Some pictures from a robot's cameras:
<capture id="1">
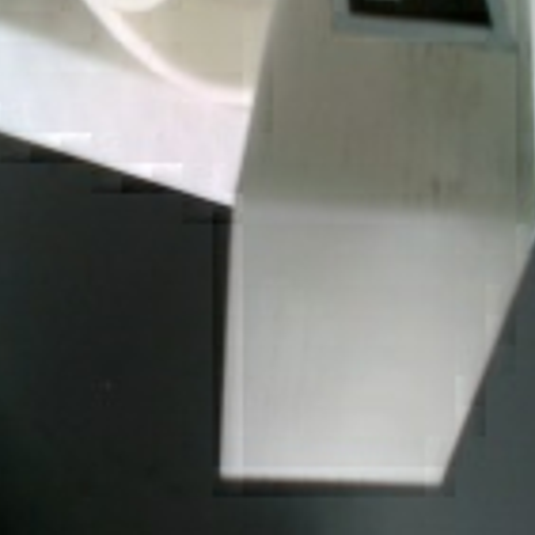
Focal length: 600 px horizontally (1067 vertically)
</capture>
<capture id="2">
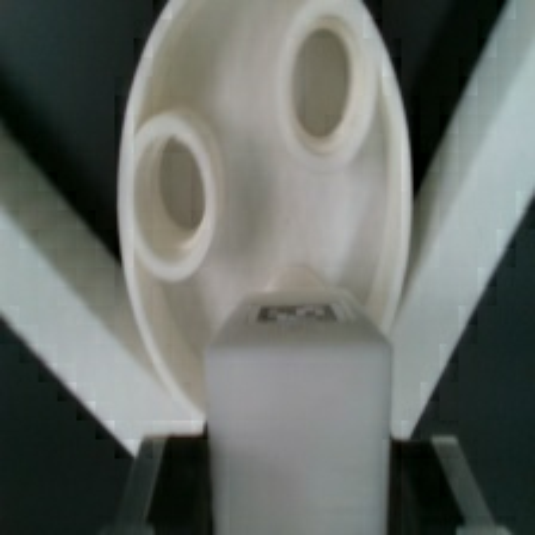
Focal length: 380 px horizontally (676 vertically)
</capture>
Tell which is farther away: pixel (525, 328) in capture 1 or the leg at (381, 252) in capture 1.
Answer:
Pixel (525, 328) in capture 1
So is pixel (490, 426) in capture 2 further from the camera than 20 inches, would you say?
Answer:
Nope
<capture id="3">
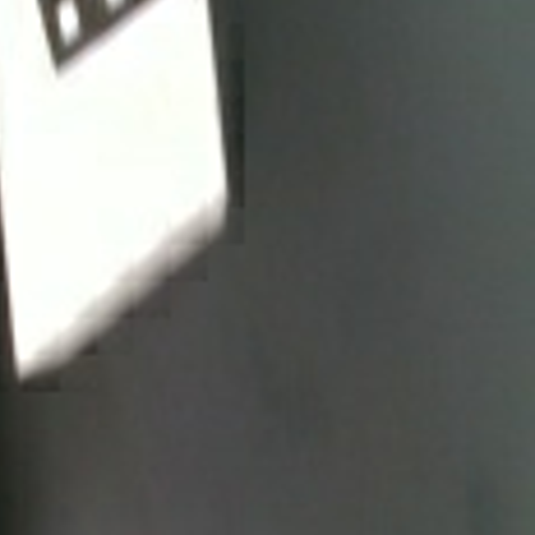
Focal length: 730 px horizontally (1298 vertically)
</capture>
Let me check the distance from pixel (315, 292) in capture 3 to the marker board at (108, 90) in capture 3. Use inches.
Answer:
2.1 inches
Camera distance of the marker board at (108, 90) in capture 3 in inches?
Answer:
4.4 inches
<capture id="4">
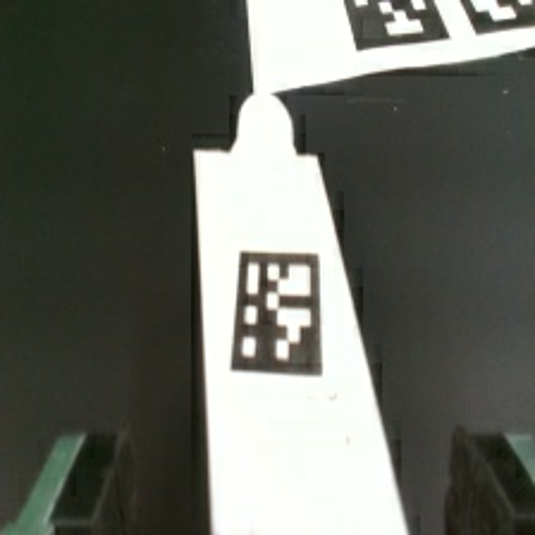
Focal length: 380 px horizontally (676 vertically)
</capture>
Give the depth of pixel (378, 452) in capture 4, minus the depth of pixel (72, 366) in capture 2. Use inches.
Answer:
-2.7 inches
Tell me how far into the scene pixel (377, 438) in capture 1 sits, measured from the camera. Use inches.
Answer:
3.5 inches
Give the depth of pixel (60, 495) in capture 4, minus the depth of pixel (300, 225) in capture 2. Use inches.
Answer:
-3.3 inches
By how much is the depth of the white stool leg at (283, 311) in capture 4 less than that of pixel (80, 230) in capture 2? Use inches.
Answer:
2.7 inches
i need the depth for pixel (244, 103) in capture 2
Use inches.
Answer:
5.8 inches
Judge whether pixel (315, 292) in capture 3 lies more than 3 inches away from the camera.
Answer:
Yep
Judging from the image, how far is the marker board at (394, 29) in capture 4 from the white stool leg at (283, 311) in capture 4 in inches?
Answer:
5.6 inches
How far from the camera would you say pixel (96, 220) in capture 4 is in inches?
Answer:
5.9 inches
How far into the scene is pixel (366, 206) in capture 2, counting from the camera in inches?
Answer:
5.8 inches
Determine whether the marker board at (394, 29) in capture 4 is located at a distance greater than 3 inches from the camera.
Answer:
Yep
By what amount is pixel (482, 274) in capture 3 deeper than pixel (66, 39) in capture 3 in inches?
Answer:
1.6 inches
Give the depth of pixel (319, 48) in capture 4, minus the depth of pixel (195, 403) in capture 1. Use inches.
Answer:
-3.1 inches
